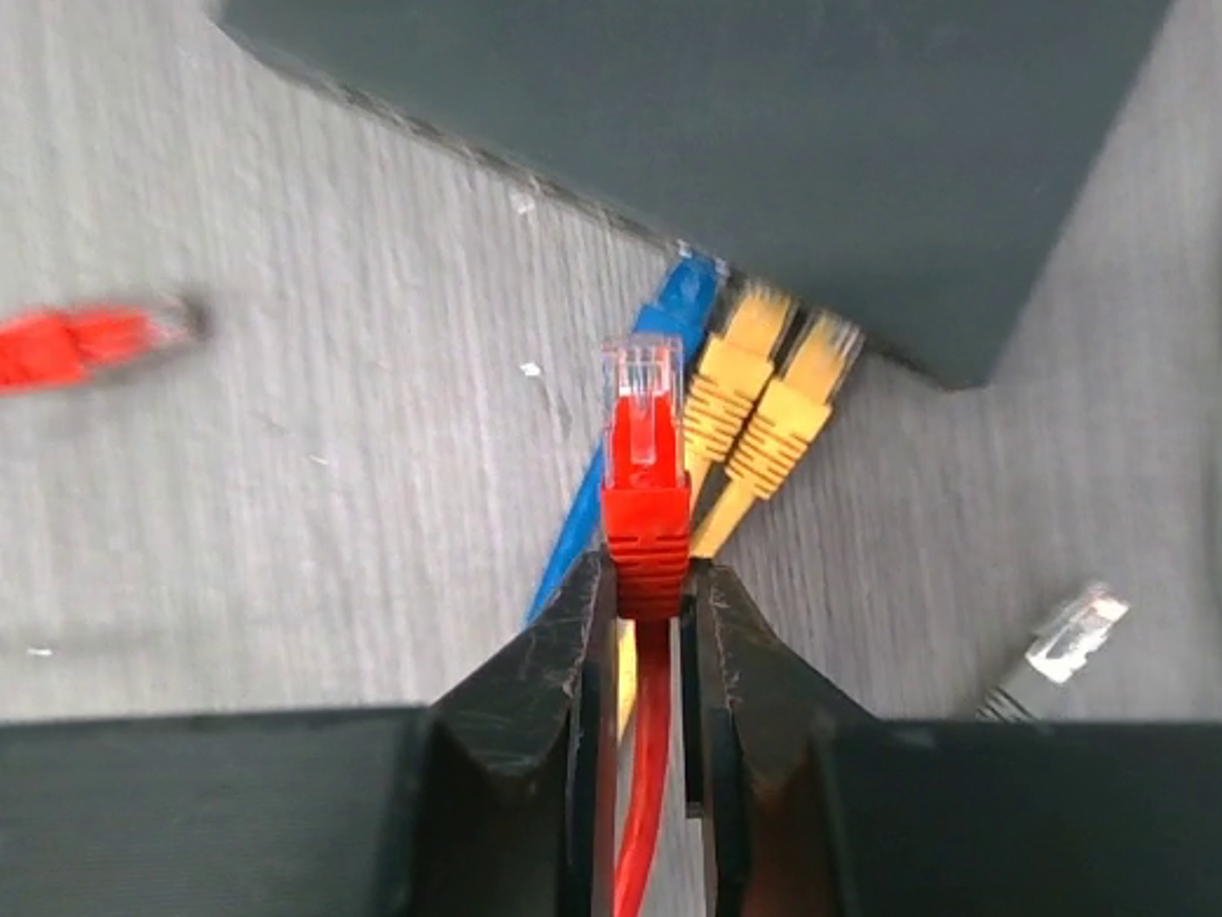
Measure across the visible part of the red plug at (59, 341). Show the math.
Real size ≈ 1.5 cm
Edge pixels: (55, 311), (66, 385)
Size in pixels = √((66 - 55)² + (385 - 311)²) = 75 px
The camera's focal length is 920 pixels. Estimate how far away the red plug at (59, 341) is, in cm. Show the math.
Distance from the camera = focal length × real size / size in pixels = 920 × 1.5 / 75 = 18.4 cm
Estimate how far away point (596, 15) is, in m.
0.165
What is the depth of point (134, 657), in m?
0.200
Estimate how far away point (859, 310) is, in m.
0.167
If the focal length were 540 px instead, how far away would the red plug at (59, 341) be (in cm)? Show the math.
Distance from the camera = focal length × real size / size in pixels = 540 × 1.5 / 75 = 10.8 cm
